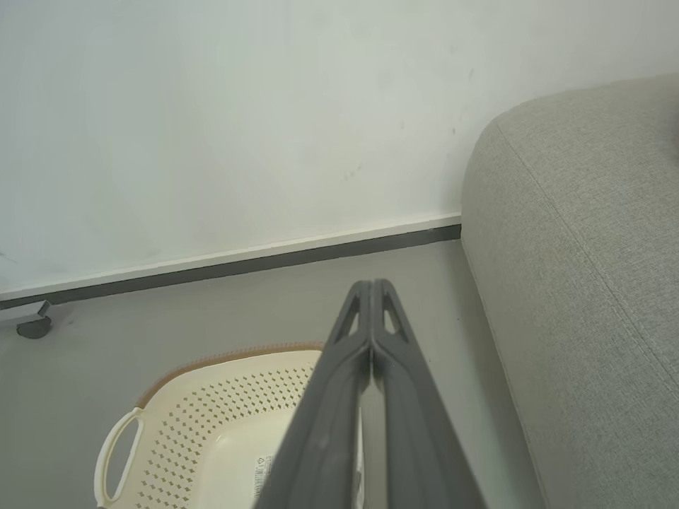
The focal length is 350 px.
The distance from the camera to the spot at 216,29 comes out to 49.9 cm.
Relative to the camera, the basket located at 213,416 sits at a depth of 51.5 cm.
The camera depth at the spot at 491,387 is 47.3 cm.
Measured in 3D, the distance from the basket located at 213,416 to the spot at 216,29 is 54.7 cm.
Of the two, the spot at 232,239 and the spot at 542,51, the one nearest the camera is the spot at 542,51.
